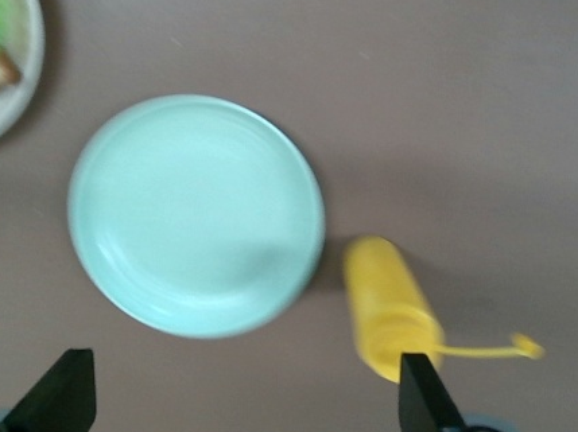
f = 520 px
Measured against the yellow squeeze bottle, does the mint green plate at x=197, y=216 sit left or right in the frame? Left.
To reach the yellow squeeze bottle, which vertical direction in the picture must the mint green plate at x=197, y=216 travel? Down.
